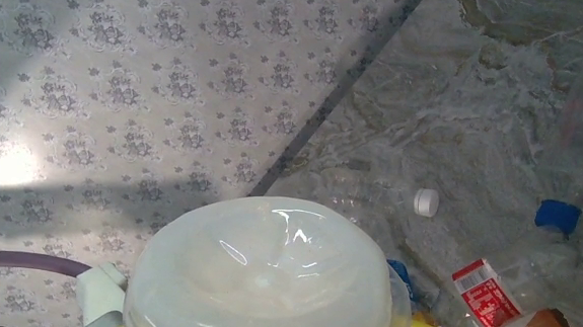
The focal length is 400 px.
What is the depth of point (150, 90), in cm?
59.3
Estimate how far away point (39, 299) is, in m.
0.677
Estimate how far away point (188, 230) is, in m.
0.083
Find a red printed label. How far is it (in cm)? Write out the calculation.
Position in the image: (480, 290)
Edges: (469, 306), (500, 286)
Size in the image = √((500 - 469)² + (306 - 286)²) = 37 px
Real size ≈ 3.2 cm
Depth = focal length · real size / size in the image = 400 · 3.2 / 37 = 34.6 cm
